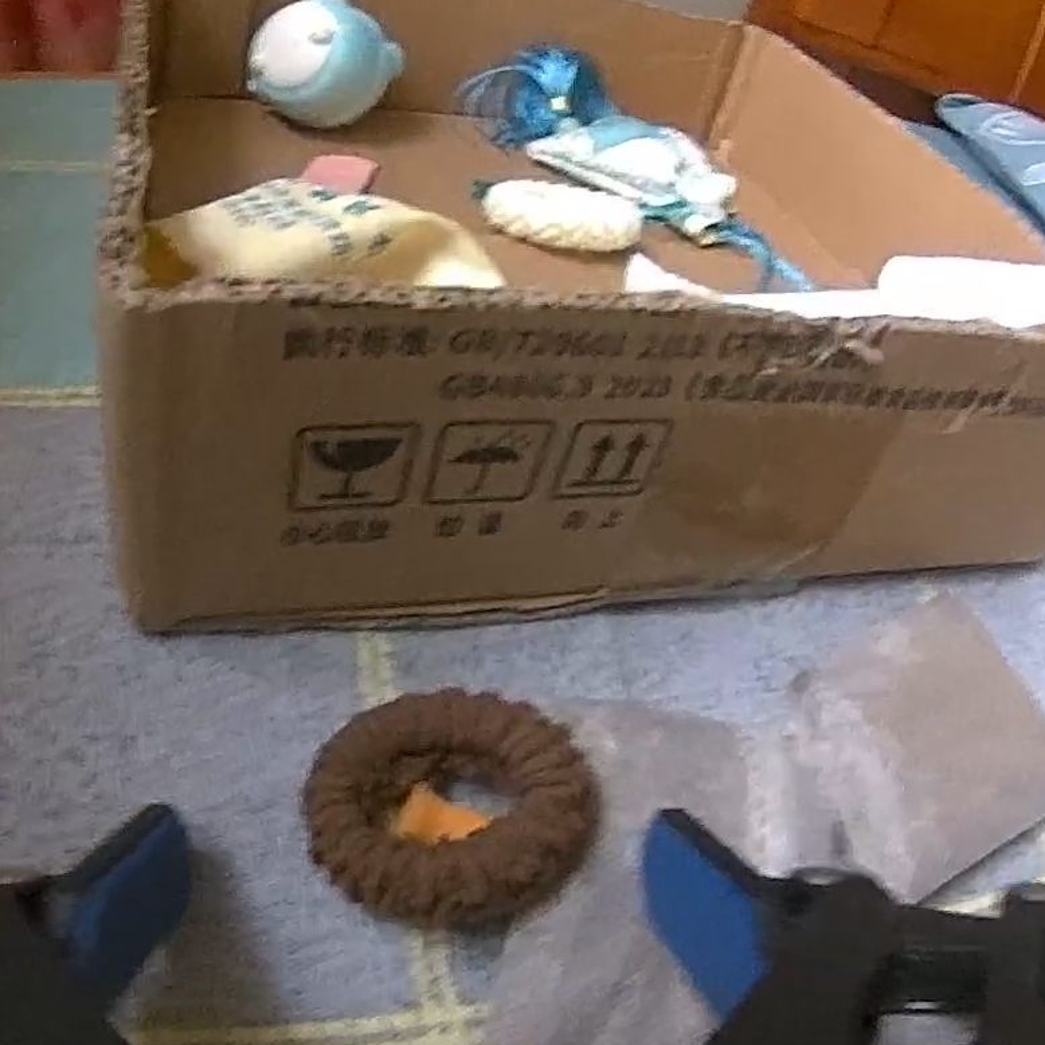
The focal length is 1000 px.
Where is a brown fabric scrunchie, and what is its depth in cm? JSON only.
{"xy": [500, 871], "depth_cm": 14.9}
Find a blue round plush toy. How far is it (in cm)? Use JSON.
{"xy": [321, 58], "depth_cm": 29.6}
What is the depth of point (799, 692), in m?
0.199
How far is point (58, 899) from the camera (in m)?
0.100
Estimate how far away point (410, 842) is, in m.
0.157
